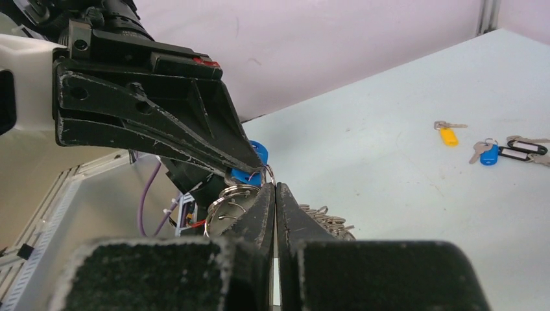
### Where does the blue-tagged key near (490, 155) sit, left or right, with respect to the gripper?
right

### how far away is the blue-tagged key near (490, 155) from the camera in this shot
~44.1 cm

